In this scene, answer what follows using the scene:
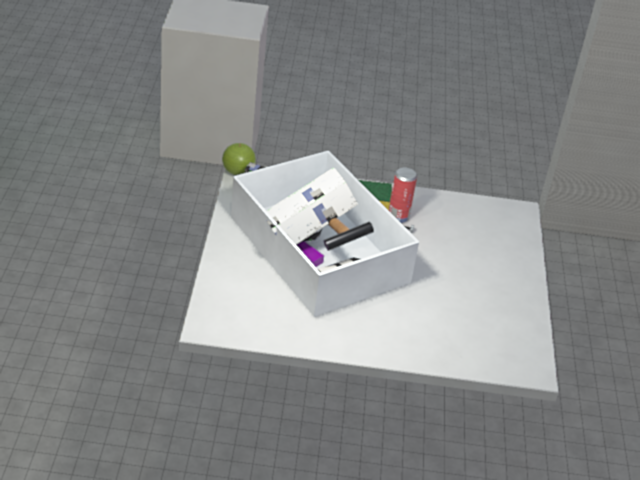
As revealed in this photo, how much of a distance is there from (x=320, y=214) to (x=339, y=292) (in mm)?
187

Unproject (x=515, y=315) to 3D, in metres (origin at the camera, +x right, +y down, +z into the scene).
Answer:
(0.435, 0.168, 2.530)

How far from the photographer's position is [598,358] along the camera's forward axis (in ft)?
11.47

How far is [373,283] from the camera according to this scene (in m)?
2.50

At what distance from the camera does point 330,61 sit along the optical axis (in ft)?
15.49

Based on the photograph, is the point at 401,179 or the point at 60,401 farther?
the point at 60,401

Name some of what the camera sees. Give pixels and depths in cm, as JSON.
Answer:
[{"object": "can", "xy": [403, 194], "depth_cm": 268.5}]

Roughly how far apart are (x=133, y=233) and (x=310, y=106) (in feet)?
3.40

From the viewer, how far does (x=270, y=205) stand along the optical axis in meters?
2.74

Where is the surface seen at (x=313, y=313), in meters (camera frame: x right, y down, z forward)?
(-0.014, 0.159, 2.458)

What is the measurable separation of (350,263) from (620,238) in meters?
1.84

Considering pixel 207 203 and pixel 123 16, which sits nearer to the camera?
pixel 207 203

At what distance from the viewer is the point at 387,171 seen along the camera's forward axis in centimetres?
415.2

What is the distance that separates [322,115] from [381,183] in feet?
5.37

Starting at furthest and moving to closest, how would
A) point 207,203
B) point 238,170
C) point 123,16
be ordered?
1. point 123,16
2. point 207,203
3. point 238,170

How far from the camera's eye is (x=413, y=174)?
267.7 cm

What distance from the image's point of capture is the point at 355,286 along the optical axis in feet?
8.12

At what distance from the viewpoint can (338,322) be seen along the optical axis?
8.053 ft
